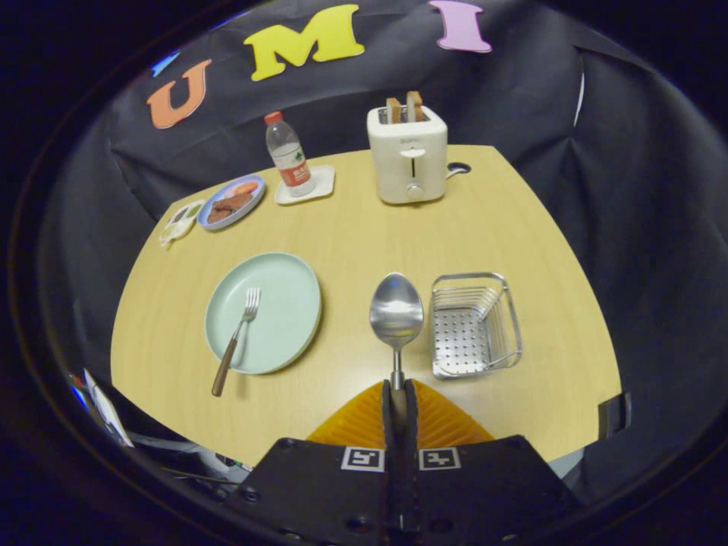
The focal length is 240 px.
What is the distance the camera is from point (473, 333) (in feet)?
0.88

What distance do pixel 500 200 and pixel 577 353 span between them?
0.35 m

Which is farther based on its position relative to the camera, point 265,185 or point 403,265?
point 265,185

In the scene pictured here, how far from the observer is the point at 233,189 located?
576 millimetres

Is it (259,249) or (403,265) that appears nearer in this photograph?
(403,265)

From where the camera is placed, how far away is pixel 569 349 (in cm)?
21.8

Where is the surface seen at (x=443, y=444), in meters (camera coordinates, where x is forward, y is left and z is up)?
(0.067, -0.027, -0.076)

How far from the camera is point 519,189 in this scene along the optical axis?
1.379 ft

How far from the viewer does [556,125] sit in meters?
0.45

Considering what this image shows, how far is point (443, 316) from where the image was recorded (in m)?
0.29

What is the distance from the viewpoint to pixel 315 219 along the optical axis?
1.505 ft

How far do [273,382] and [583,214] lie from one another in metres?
0.96

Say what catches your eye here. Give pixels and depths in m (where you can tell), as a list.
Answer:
- spoon (396,315)
- fork (236,334): 0.310 m
- wire cutlery holder (475,327)
- white toaster (407,161): 0.337 m
- wooden worktop (365,227): 0.420 m
- pale green plate (280,292): 0.362 m

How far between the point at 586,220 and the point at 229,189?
111.0 centimetres

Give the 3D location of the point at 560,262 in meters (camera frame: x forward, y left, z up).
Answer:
(0.302, -0.315, 0.022)

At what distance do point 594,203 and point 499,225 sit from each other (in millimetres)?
508

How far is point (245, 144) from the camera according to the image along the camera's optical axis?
0.65 meters

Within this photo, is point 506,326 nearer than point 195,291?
Yes
